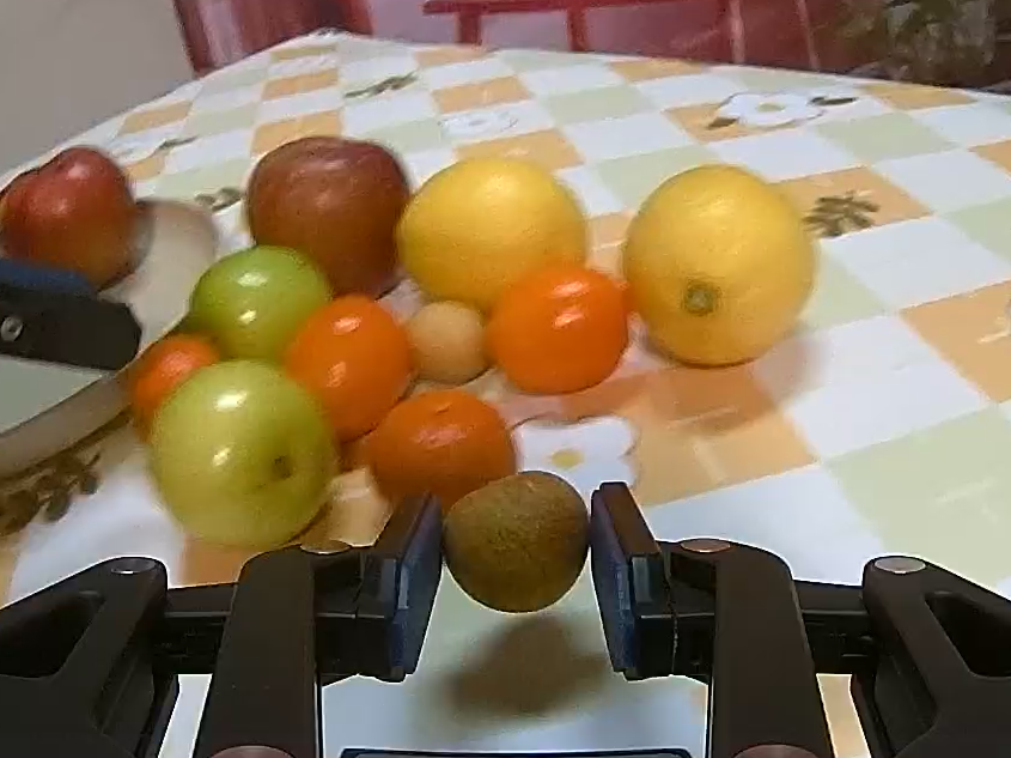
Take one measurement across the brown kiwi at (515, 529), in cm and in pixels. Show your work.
Real size ≈ 2.3 cm
Endpoints: (515, 473), (515, 614)
Size in the image = 614 - 473 = 141 px
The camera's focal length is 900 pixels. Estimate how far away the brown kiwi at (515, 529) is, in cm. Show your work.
Depth = focal length · real size / size in the image = 900 · 2.3 / 141 = 14.7 cm
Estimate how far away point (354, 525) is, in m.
0.226
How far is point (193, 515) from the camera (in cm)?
20.3
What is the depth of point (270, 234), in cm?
30.0
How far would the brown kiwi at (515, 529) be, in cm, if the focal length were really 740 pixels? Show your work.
Depth = focal length · real size / size in the image = 740 · 2.3 / 141 = 12.1 cm
